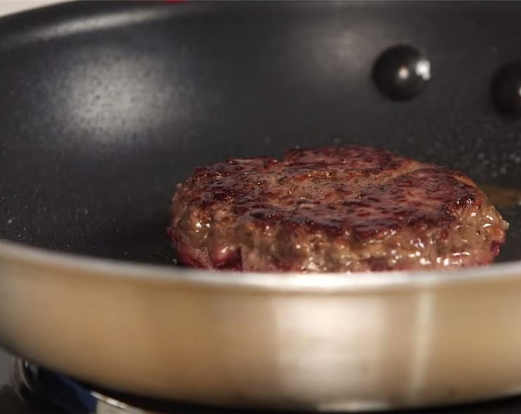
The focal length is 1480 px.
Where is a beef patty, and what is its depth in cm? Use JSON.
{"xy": [332, 214], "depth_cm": 43.2}
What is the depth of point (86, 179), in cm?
53.4
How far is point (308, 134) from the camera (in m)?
0.568
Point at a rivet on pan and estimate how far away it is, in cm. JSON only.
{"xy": [401, 72], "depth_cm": 56.8}
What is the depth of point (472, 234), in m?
0.435
